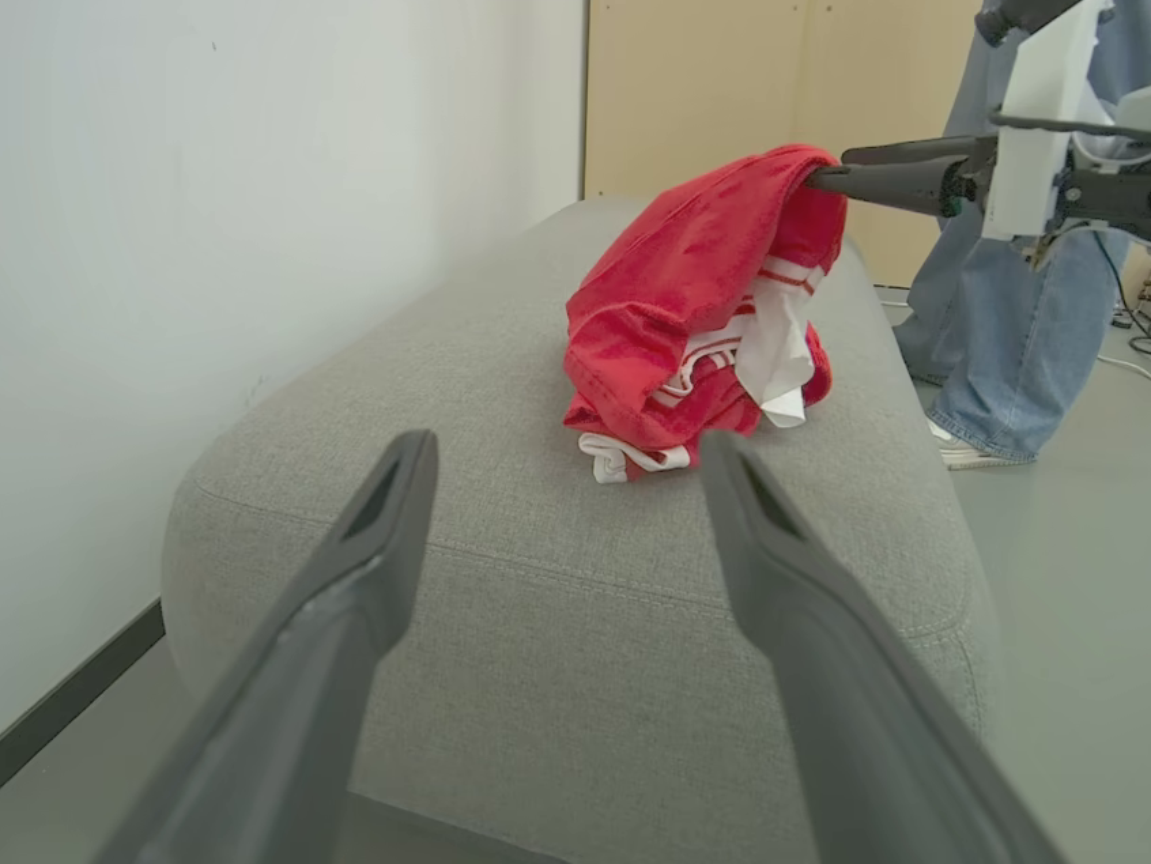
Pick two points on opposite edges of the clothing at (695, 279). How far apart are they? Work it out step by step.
Actual span ≈ 17.0 cm
Edges: (661, 194), (755, 428)
Span in pixels = √((755 − 661)² + (428 − 194)²) = 252 px
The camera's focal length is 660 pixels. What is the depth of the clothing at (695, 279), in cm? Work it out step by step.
Depth = focal length × actual span / span in pixels = 660 × 17.0 / 252 = 44.5 cm
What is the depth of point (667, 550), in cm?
40.1
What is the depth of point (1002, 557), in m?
0.946
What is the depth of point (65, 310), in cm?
62.9
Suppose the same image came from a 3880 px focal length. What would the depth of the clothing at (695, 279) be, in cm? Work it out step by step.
Depth = focal length × actual span / span in pixels = 3880 × 17.0 / 252 = 261.7 cm
